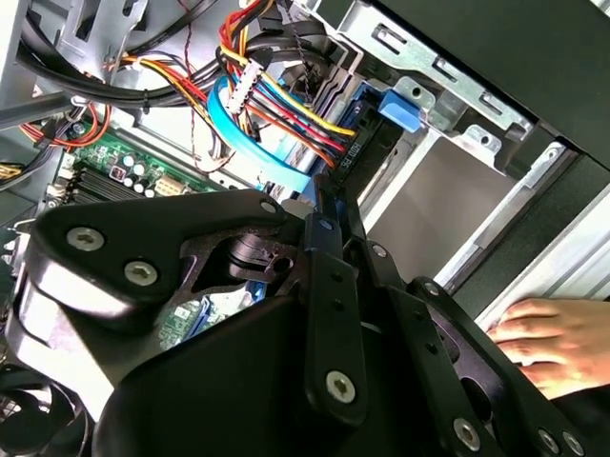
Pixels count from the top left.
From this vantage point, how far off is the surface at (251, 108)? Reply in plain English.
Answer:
Roughly 5.9 inches from the viewpoint.
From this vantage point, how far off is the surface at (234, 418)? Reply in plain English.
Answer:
Roughly 2.4 inches from the viewpoint.
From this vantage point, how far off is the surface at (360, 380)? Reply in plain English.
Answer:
Roughly 2.7 inches from the viewpoint.
